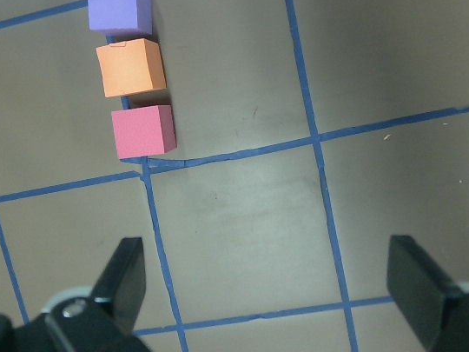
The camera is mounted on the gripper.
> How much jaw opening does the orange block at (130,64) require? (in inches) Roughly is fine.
It's about 3 inches across.
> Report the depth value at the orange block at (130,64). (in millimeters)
It's about 480 millimeters away.
